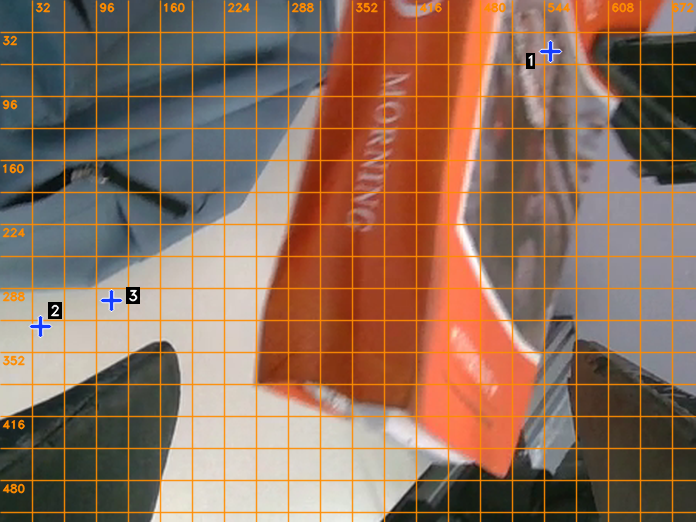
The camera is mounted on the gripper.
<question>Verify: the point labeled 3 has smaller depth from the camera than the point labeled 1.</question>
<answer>no</answer>
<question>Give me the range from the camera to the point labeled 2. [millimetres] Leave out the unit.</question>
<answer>323</answer>
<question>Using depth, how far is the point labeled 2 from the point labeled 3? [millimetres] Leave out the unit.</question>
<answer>40</answer>
